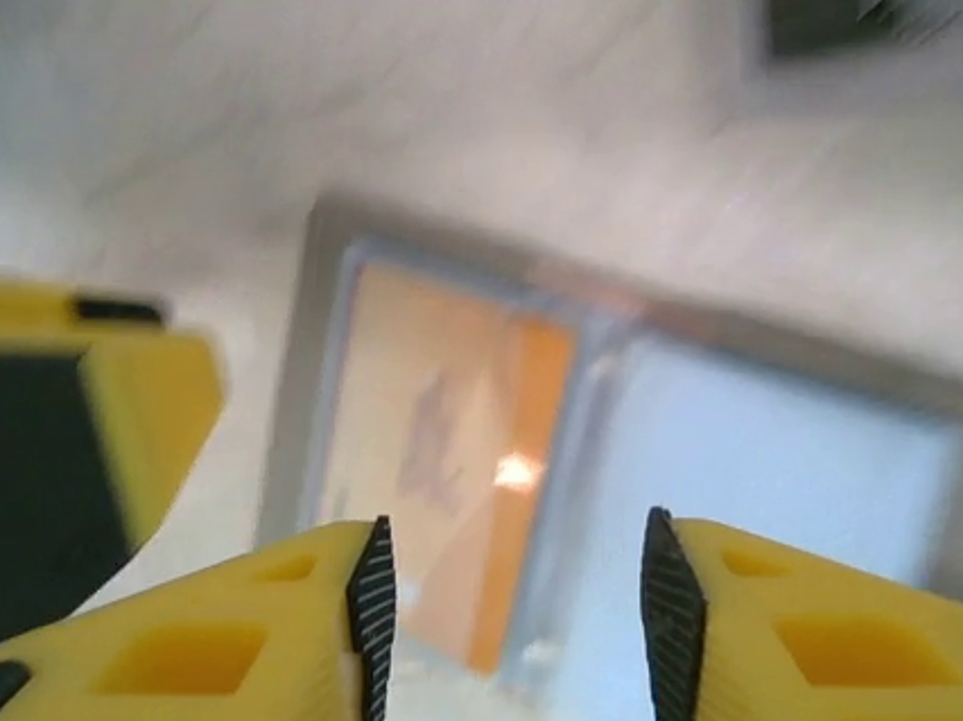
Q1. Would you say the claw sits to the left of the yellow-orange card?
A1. no

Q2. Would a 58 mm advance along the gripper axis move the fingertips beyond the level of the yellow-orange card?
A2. no

